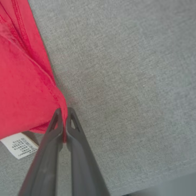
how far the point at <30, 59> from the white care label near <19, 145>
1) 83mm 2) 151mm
1) 83mm
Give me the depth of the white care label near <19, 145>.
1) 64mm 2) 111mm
2) 111mm
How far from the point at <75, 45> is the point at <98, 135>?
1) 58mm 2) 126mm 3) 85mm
3) 85mm
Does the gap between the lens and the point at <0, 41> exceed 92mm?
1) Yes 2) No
1) Yes
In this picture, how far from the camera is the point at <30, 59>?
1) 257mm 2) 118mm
2) 118mm
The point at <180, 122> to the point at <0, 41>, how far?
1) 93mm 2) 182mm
2) 182mm
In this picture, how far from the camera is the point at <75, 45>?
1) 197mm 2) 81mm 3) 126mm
3) 126mm
